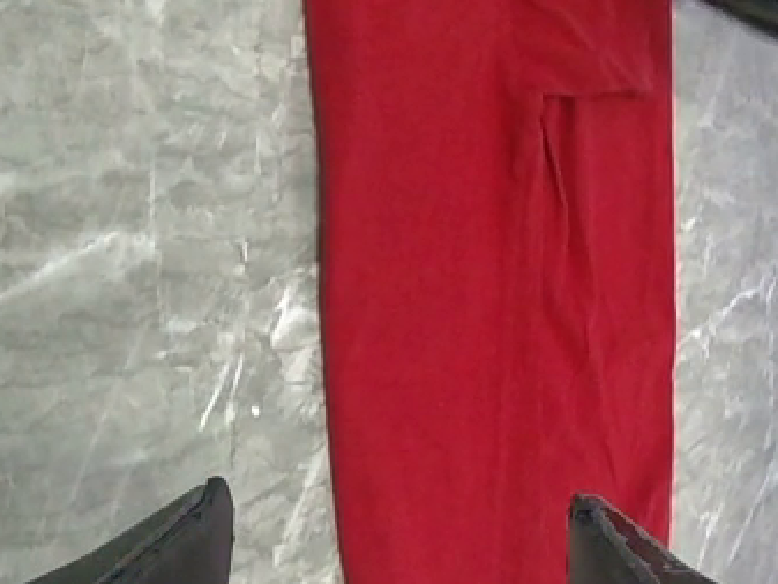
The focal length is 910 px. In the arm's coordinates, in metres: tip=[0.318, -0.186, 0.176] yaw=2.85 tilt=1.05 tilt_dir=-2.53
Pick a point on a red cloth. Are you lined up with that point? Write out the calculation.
Red cloth: pixel (490, 49)
Spot straight below the gripper: (3, 410)
Error right in the picture ≈ 0.191 m
Error up in the picture ≈ 0.132 m
Picture right, in the arm's axes = (cos(yaw), sin(yaw)) = (cos(2.85), sin(2.85)) = (-0.958, 0.287)
Picture up, in the arm's axes = (-sin(yaw), cos(yaw)) = (-0.287, -0.958)
Move = error right × picture right + error up × picture up = 0.191 × (-0.958, 0.287) + 0.132 × (-0.287, -0.958) = (-0.221, -0.072) m
Goal = tip + move = (0.318, -0.186) + (-0.221, -0.072) = (0.097, -0.258) m
Distance to move = √((-0.221)² + (-0.072)²) = 0.232 m
Lined up (within 0.02 m)? 0.232 ≥ 0.02, so no
